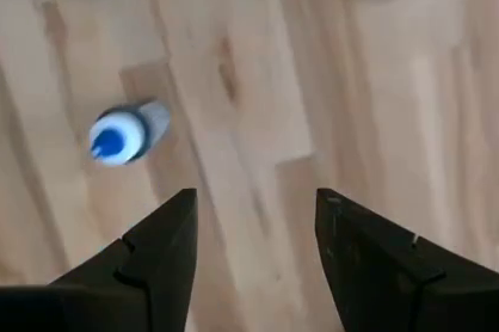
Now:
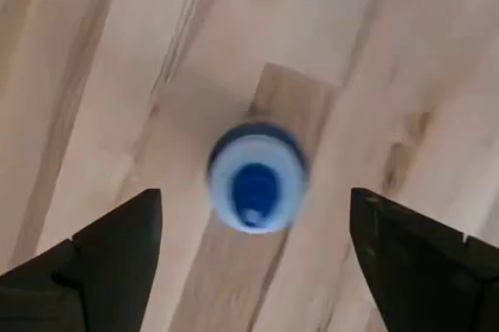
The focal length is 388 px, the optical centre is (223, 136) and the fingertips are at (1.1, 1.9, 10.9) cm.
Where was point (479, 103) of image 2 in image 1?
[246, 15]
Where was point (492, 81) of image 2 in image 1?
out of view
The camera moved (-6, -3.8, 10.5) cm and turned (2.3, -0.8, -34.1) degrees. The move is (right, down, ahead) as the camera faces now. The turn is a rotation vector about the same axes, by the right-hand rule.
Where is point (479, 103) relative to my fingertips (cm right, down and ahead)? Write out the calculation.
Match in image 1: (246, 15)
Lens distortion: small
Without the rotation = (246, 15) rotated by (-2.3, 0.8, 34.1) degrees = (310, 66)
Parallax in x = 310 - 479 = -169 px
Pixels from centre = 310 - 223 = 87 px
Depth = (focal length * move right - pixels from centre * move ahead) / parallax = (388 * (-6) - 87 * 10.5) / (-169) = (-2328 - 913.5) / (-169) = -3241.5 / (-169) = 19.2 cm
Right of the camera = (x - centre x) * depth / focal length = (479 - 223) * 19.2 / 388 = 12.7 cm
Down from the camera = (y - centre y) * depth / focal length = (103 - 136) * 19.2 / 388 = -1.6 cm
From the fingertips = (right, down, depth) - fingertips = (12.7, -1.6, 19.2) - (1.1, 1.9, 10.9) = (11.6, -3.5, 8.3) cm
If I closed now, would that point be between the fingertips? no
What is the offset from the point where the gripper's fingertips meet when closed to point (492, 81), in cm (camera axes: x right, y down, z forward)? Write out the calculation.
Match in image 1: out of view, so can't triangulate
Estimated depth ~ 18.9 cm
Right of the camera ~ 13.3 cm
Down from the camera ~ -2.7 cm
From the fingertips = (right, down, depth) - fingertips = (13.3, -2.7, 18.9) - (1.1, 1.9, 10.9) = (12.2, -4.6, 8.0) cm
If I closed now, would that point be between the fingertips? no
